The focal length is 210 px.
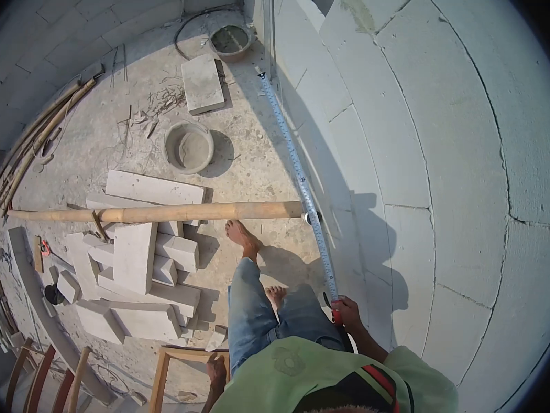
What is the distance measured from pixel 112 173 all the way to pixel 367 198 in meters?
1.240

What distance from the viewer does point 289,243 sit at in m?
1.184

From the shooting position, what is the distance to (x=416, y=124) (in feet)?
1.135

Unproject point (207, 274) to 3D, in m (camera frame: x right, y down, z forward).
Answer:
(-0.379, 0.388, 1.115)

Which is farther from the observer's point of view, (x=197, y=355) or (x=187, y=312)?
(x=197, y=355)

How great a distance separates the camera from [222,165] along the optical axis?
1093 mm

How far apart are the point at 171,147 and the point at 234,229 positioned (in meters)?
0.539

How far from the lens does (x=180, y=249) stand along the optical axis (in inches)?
35.70

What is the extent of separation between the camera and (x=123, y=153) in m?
0.975

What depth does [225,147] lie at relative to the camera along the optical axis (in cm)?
108.3

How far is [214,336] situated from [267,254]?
0.632 meters

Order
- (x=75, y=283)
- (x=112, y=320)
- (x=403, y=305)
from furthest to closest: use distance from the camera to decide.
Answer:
1. (x=75, y=283)
2. (x=112, y=320)
3. (x=403, y=305)

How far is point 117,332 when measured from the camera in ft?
2.339

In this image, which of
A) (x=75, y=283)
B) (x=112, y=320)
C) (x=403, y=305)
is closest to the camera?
(x=403, y=305)

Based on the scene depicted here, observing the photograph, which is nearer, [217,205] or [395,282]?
[395,282]

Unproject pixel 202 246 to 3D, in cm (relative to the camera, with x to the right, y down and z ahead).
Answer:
(-39.8, 22.2, 109.3)

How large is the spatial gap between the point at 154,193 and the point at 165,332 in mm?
718

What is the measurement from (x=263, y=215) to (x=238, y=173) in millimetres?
386

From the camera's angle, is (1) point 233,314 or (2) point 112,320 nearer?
(1) point 233,314

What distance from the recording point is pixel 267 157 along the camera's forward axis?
1129 millimetres

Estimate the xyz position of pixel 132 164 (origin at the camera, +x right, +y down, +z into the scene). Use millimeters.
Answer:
(-813, -242, 994)

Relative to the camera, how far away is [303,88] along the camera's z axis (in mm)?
825

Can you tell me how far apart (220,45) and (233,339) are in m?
1.394
